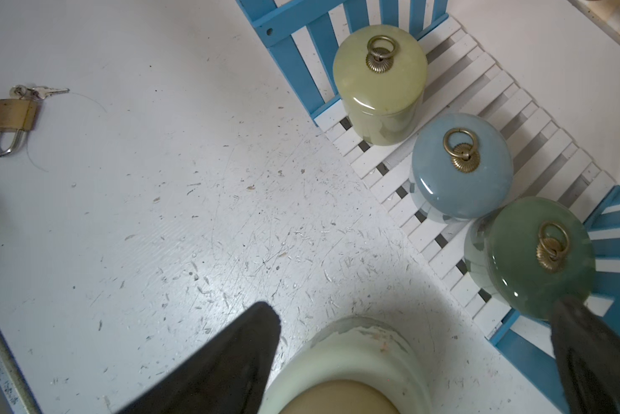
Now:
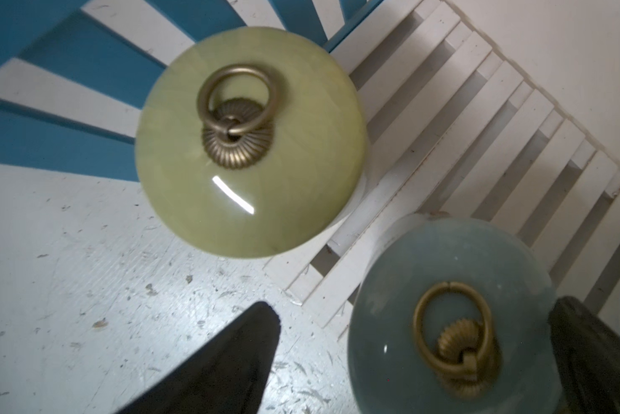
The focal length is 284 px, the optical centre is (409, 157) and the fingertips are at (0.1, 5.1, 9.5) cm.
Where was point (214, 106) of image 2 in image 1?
[372, 47]
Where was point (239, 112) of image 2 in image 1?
[381, 51]
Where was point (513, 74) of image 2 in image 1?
[507, 79]
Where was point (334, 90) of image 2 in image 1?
[417, 53]
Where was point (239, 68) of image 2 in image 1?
[383, 37]
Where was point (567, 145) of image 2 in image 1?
[539, 122]
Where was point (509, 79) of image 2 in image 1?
[504, 80]
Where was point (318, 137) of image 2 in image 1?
[410, 68]
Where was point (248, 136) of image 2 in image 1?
[385, 60]
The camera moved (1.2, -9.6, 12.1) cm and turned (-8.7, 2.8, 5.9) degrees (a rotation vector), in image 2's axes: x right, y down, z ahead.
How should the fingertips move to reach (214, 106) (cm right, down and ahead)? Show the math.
Same point in image 1: (372, 47)
Lens distortion: small
Without the rotation = (372, 47) rotated by (8.7, -2.8, -5.9) degrees = (340, -2)
Disparity in x = 340 - 214 = 126 px
Pixels from centre = 340 - 409 = -69 px
Depth = (focal length * move right - pixels from centre * move ahead) / disparity = (284 * 1.2 - (-69) * 12.1) / 126 = (340.8 - (-834.9)) / 126 = 1175.7 / 126 = 9.3 cm
Right of the camera = (x - centre x) * depth / focal length = (214 - 409) * 9.3 / 284 = -6.4 cm
Down from the camera = (y - centre y) * depth / focal length = (106 - 157) * 9.3 / 284 = -1.7 cm
From the fingertips = (right, down, depth) - fingertips = (-6.4, -1.7, 9.3) - (0.1, 5.1, 9.5) = (-6.5, -6.8, -0.2) cm
Would the fingertips close on that exact spot? no
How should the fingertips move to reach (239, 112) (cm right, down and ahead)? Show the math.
Same point in image 1: (381, 51)
Lens distortion: small
Without the rotation = (381, 51) rotated by (8.7, -2.8, -5.9) degrees = (350, 2)
Disparity in x = 350 - 239 = 111 px
Pixels from centre = 350 - 409 = -59 px
Depth = (focal length * move right - pixels from centre * move ahead) / disparity = (284 * 1.2 - (-59) * 12.1) / 111 = (340.8 - (-713.9)) / 111 = 1054.7 / 111 = 9.5 cm
Right of the camera = (x - centre x) * depth / focal length = (239 - 409) * 9.5 / 284 = -5.7 cm
Down from the camera = (y - centre y) * depth / focal length = (112 - 157) * 9.5 / 284 = -1.5 cm
From the fingertips = (right, down, depth) - fingertips = (-5.7, -1.5, 9.5) - (0.1, 5.1, 9.5) = (-5.8, -6.6, 0.0) cm
Would the fingertips close on that exact spot? no
